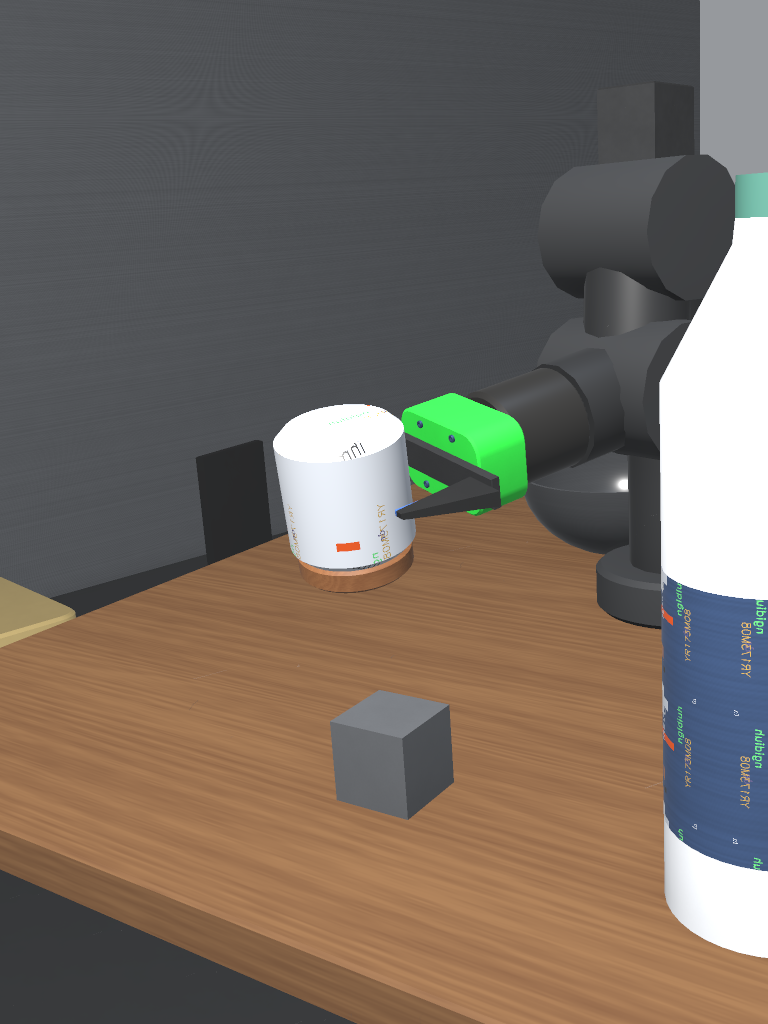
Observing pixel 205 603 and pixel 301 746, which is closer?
pixel 301 746

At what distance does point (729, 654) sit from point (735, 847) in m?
0.083

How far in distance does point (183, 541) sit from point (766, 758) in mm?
3719

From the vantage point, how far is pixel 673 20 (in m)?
5.461

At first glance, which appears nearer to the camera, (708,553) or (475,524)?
(708,553)

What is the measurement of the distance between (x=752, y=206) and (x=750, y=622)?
157 millimetres

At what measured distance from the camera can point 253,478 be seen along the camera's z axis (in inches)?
140.67

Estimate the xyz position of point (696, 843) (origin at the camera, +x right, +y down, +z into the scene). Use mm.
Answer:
(130, 138, 482)

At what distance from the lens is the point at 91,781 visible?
26.40 inches

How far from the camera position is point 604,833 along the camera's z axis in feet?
1.892

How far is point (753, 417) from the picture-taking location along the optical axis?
422 millimetres

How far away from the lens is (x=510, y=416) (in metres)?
0.710

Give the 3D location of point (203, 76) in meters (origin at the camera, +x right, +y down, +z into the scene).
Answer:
(-0.604, -1.456, 3.864)

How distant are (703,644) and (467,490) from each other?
0.244 m

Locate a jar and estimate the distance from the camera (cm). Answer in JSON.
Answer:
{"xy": [346, 496], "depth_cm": 65.6}

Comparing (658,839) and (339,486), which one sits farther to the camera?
(339,486)

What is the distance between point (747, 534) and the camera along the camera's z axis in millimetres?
434

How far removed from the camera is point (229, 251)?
4028mm
